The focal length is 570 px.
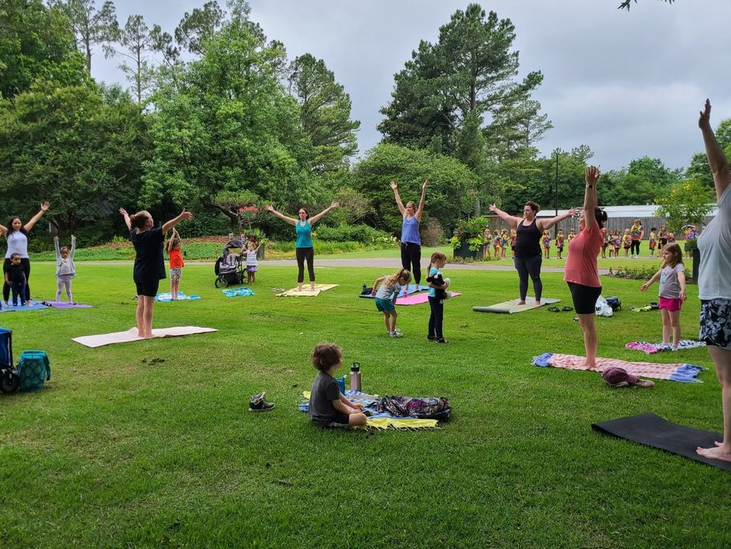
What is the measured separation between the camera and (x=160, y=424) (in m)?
4.94

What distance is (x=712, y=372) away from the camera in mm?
6645

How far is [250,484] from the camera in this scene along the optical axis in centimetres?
381

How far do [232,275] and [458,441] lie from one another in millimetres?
12516

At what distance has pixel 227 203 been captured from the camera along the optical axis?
1376 inches

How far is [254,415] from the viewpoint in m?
5.18

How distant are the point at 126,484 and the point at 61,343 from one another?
5413 millimetres

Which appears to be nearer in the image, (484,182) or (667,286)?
(667,286)

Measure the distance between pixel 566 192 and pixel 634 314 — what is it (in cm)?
5822

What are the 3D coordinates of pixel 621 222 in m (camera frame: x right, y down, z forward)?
(21.69, -4.41, 48.69)

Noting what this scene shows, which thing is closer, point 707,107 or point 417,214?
point 707,107

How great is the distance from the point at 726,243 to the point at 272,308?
366 inches

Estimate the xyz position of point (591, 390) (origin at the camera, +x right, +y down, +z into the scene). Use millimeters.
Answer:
(2336, 1201, 5936)

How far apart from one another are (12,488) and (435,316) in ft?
19.4

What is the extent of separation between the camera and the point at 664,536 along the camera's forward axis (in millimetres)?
3173

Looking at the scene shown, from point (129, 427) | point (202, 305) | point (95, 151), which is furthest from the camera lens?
point (95, 151)

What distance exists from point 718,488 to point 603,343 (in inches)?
198

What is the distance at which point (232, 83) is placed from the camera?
3749cm

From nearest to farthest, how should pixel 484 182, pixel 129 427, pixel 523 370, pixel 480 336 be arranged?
pixel 129 427, pixel 523 370, pixel 480 336, pixel 484 182

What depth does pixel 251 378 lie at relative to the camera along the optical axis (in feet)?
21.2

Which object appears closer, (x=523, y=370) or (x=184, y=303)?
(x=523, y=370)

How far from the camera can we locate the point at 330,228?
132ft

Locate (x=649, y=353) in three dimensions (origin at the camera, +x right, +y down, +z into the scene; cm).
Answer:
(385, 106, 779)
